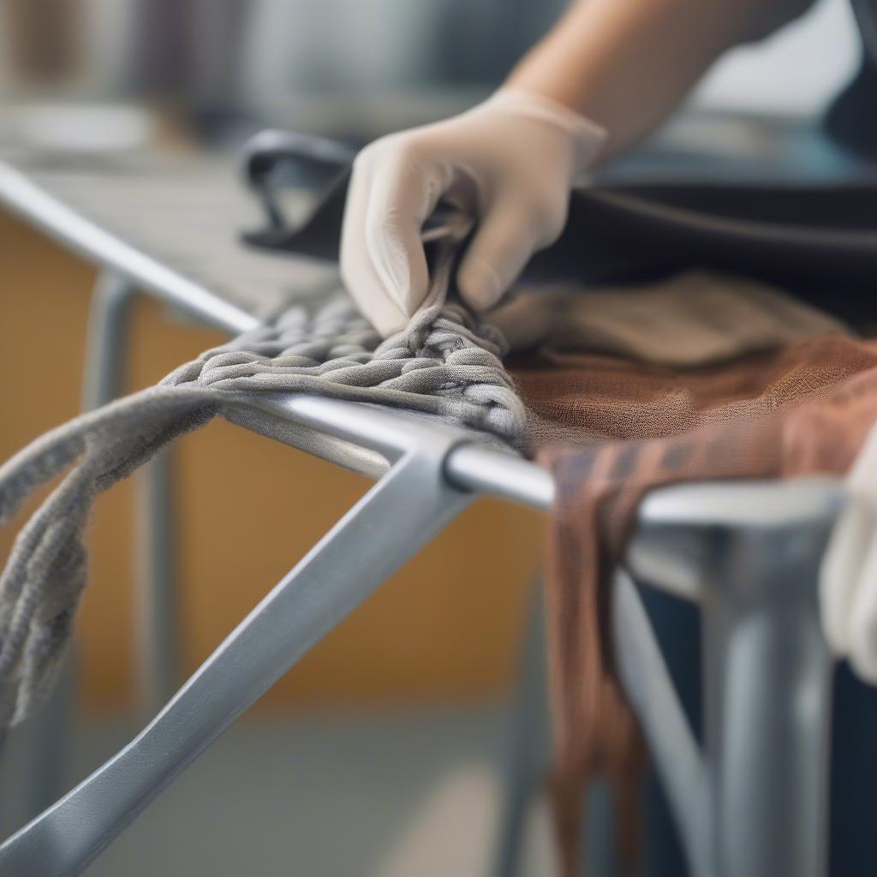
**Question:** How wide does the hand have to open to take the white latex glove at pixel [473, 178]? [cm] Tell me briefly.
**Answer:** Close to 8.3 centimetres.

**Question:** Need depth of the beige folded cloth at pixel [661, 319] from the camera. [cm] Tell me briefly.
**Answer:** Roughly 80.7 centimetres from the viewpoint.

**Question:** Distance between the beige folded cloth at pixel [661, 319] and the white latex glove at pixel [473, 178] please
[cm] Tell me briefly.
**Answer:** The distance is about 11.4 centimetres.

